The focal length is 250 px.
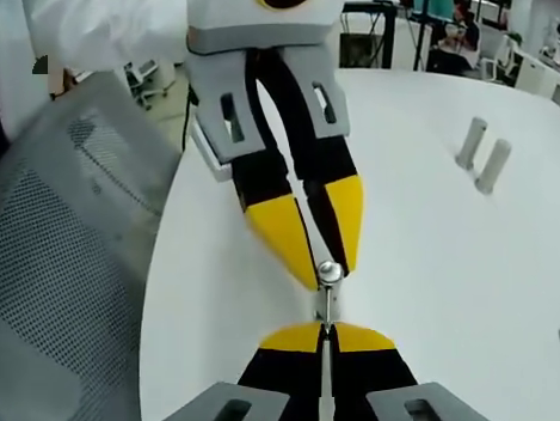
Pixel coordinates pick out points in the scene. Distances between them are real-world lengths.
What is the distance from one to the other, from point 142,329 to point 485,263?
0.296 m

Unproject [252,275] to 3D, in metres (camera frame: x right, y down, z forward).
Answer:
(-0.022, 0.050, 0.194)

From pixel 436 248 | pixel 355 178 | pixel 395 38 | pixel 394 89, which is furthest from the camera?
pixel 395 38

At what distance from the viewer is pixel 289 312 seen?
0.170 m

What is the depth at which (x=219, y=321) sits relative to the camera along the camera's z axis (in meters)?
0.171

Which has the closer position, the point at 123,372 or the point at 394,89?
the point at 123,372

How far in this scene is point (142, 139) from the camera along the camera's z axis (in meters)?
0.276

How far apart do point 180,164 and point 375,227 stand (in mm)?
246

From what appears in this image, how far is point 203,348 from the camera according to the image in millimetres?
157

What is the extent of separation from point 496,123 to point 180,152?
53.7 centimetres

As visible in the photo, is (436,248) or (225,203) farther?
(225,203)

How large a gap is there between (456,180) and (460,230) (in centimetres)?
7.7

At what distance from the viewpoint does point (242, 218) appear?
23.5 cm

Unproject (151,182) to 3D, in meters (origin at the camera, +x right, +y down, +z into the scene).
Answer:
(-0.156, -0.033, 0.276)

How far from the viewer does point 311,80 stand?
123 mm

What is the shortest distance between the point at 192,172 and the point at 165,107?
296.5cm

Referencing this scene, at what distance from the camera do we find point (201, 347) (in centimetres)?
15.8

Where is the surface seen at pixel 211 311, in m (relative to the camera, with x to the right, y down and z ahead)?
(-0.053, 0.075, 0.177)

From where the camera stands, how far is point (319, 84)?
125 millimetres

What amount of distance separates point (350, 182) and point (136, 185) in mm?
241

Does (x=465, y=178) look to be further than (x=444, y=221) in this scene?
Yes

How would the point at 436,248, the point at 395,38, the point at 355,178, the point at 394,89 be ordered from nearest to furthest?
the point at 355,178 < the point at 436,248 < the point at 394,89 < the point at 395,38

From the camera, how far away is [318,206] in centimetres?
12.8
